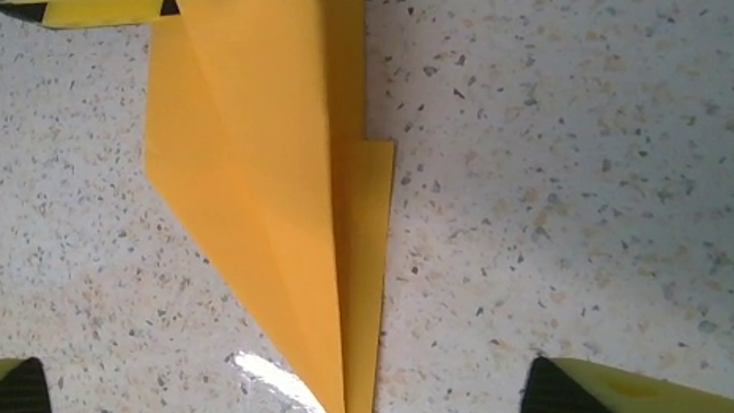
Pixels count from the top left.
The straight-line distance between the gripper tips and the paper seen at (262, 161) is 103 mm.
